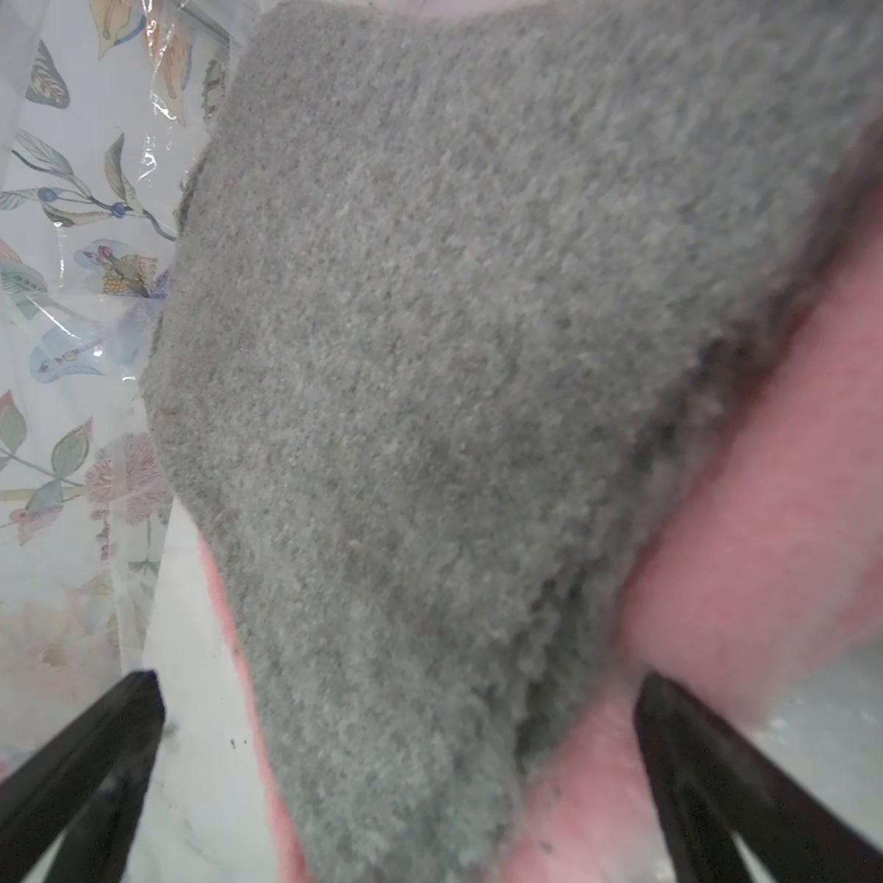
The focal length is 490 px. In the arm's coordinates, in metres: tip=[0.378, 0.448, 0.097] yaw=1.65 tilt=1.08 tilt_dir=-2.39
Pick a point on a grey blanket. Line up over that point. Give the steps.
Grey blanket: at (512, 218)
Going straight down, the gripper lands at: (448, 696)
Gap right in the image ≈ 0.027 m
Gap up in the image ≈ 0.094 m
Image right, in the arm's axes = (cos(yaw), sin(yaw)) = (cos(1.65), sin(1.65)) = (-0.079, 0.997)
Image up, in the arm's axes = (-sin(yaw), cos(yaw)) = (-0.997, -0.079)
Move = gap right × image right + gap up × image up = 0.027 × (-0.079, 0.997) + 0.094 × (-0.997, -0.079) = (-0.096, 0.019) m
Target = tip + move = (0.378, 0.448) + (-0.096, 0.019) = (0.282, 0.467) m
Length of the move = √((-0.096)² + 0.019²) = 0.098 m
Lined up before the move (within 0.02 m)? 0.098 ≥ 0.02, so no
